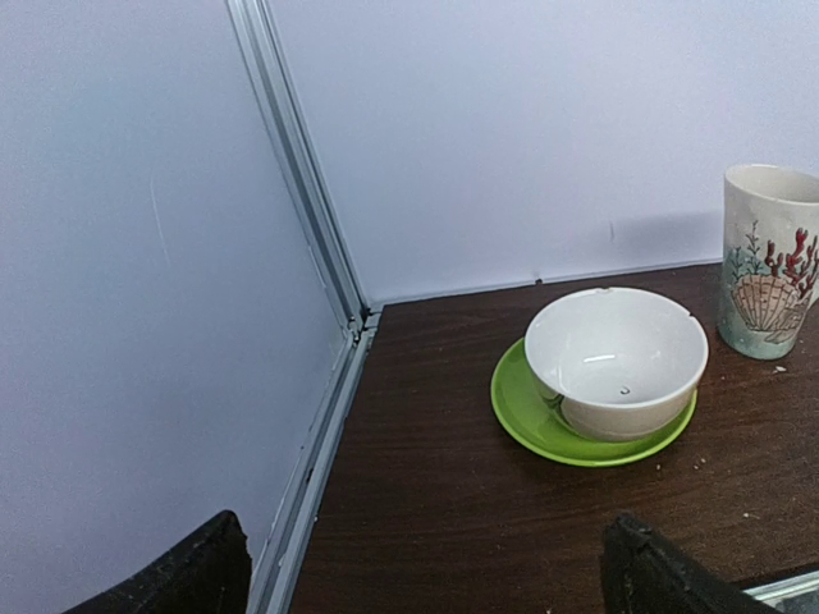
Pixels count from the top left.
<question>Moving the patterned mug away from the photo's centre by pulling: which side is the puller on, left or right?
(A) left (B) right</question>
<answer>B</answer>
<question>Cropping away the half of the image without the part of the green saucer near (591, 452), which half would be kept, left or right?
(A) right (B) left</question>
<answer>A</answer>
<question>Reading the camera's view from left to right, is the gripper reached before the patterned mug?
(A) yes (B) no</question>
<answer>A</answer>
